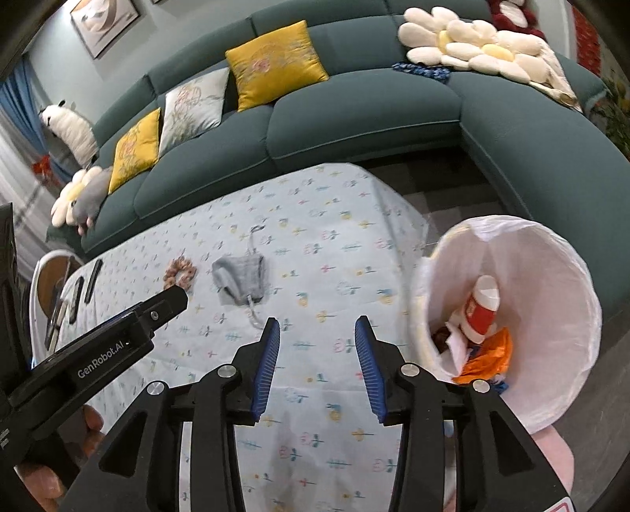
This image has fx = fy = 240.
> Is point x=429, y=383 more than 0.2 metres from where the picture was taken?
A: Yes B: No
B
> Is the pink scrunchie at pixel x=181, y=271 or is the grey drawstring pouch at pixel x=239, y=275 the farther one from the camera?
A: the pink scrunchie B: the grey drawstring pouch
A
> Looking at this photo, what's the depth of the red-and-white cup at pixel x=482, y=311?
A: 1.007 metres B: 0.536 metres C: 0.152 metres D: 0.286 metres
D
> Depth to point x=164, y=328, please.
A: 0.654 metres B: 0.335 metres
B
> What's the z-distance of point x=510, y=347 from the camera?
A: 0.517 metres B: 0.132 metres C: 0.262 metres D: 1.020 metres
C
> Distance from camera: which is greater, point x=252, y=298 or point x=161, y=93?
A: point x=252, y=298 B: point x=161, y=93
B
